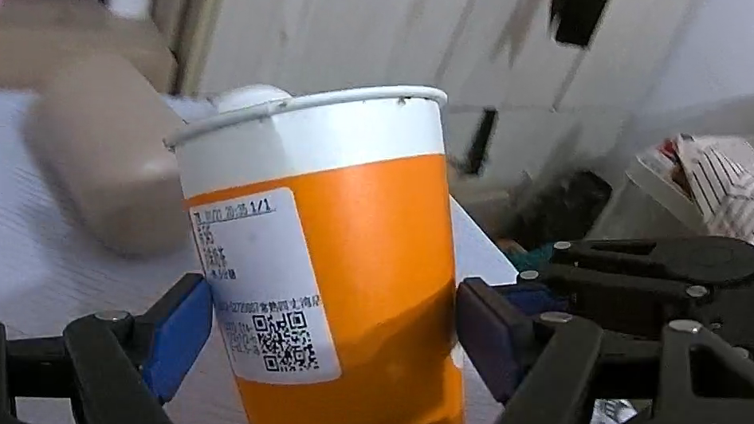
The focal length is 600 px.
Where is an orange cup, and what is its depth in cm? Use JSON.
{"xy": [319, 202], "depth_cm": 12.2}
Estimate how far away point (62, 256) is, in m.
0.291
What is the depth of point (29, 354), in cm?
8.7
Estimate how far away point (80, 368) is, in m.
0.080
